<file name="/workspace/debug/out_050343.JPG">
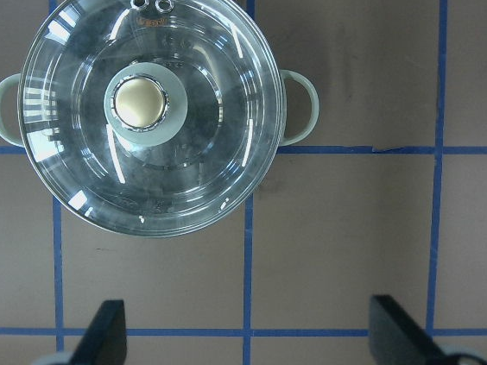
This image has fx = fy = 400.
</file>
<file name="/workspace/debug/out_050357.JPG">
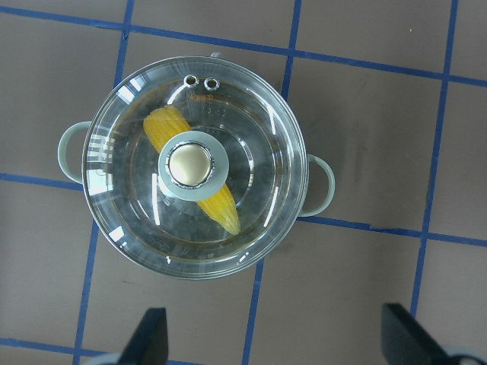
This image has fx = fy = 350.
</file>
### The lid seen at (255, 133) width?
Approximately 24.3 cm.

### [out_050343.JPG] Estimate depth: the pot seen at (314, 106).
Close to 36.6 cm.

